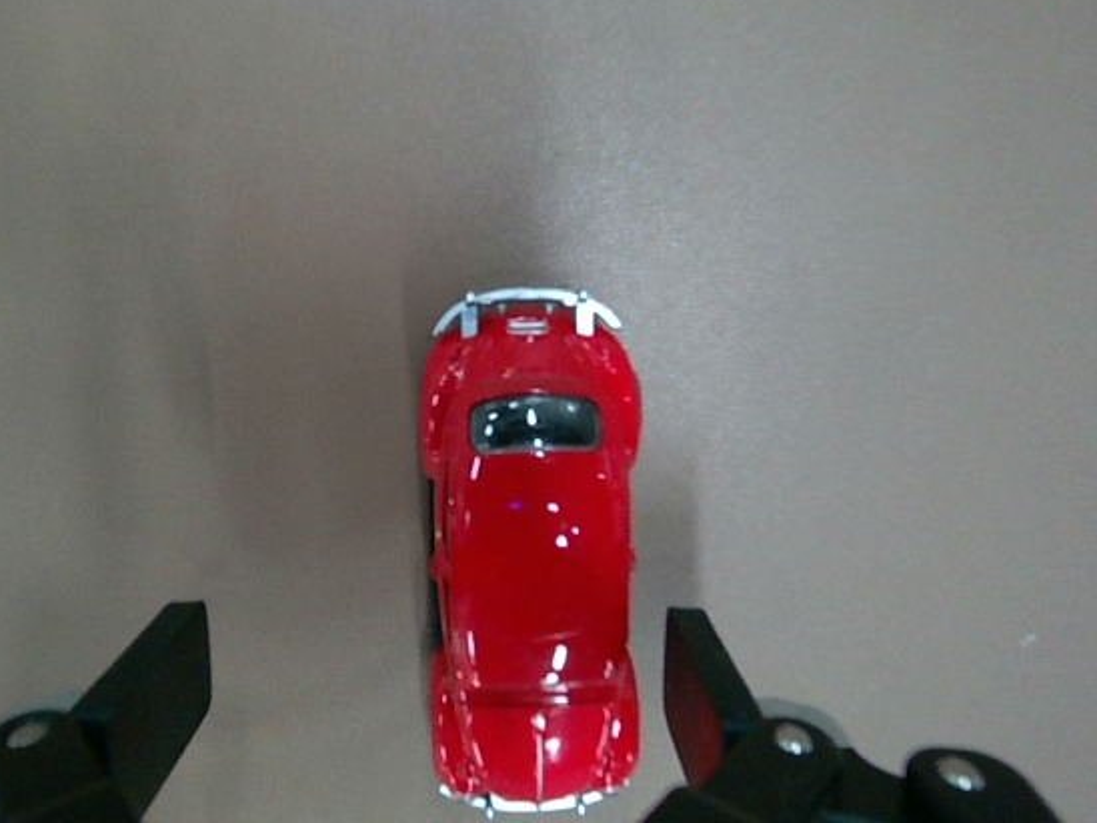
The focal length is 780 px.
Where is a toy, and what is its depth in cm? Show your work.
Location: (533, 403)
Edge pixels: (433, 551), (633, 551)
Apparent span = 633 − 433 = 200 px
Real span ≈ 3.9 cm
Depth = focal length × real span / apparent span = 780 × 3.9 / 200 = 15.2 cm
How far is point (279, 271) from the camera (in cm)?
17.2
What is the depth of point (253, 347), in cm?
17.3
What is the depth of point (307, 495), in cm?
17.7
